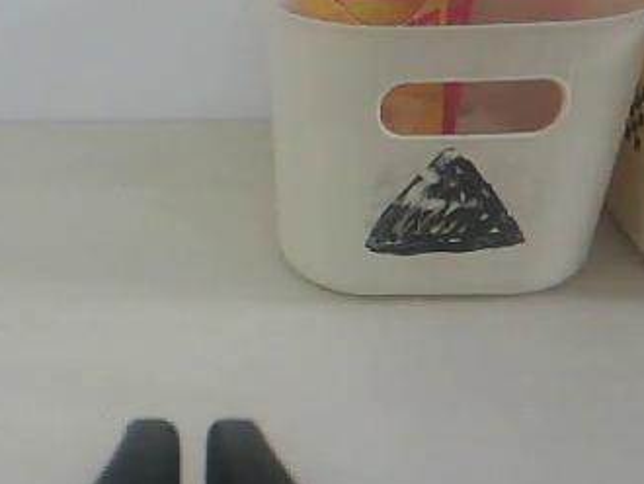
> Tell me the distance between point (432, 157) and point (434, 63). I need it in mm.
~46 mm
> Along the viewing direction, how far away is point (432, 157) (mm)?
~443 mm
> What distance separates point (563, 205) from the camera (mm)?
~472 mm
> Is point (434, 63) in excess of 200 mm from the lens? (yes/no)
yes
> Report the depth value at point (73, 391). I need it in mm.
~421 mm
